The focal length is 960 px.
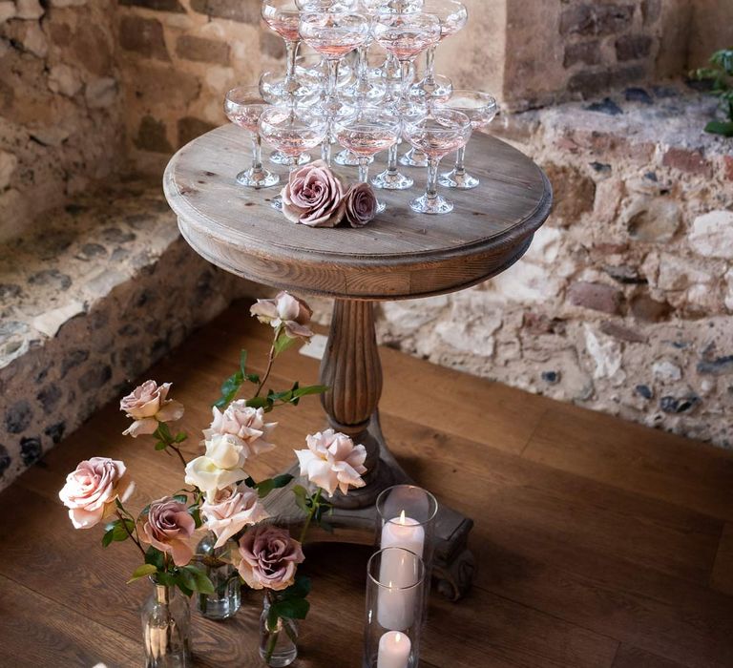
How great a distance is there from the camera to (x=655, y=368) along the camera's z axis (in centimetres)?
257

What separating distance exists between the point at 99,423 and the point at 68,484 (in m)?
1.02

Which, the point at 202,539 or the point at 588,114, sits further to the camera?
the point at 588,114

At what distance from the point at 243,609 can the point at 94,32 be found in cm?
177

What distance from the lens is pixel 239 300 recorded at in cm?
312

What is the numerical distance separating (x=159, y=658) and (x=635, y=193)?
1.57 m

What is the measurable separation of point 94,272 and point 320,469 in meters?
1.22

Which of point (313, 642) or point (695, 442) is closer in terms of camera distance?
point (313, 642)

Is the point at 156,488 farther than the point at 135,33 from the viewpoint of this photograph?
No

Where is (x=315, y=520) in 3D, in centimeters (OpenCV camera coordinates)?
(-10, 36, 186)

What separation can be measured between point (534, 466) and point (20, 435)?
128 cm

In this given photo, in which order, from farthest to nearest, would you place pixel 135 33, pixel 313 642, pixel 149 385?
pixel 135 33 → pixel 313 642 → pixel 149 385

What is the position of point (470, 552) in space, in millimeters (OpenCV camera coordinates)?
(223, 469, 2059)

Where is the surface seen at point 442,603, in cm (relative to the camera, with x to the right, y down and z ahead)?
(16, 57, 204)

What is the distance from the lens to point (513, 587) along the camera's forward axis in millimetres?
2080

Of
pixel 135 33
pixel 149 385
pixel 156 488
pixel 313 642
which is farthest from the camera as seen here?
pixel 135 33

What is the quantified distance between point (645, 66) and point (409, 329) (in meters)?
1.01

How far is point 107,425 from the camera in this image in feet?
8.30

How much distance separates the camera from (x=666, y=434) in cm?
260

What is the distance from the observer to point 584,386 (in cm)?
267

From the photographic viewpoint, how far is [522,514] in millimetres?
2291

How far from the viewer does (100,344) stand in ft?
8.27

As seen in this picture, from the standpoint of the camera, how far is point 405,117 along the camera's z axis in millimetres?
1852
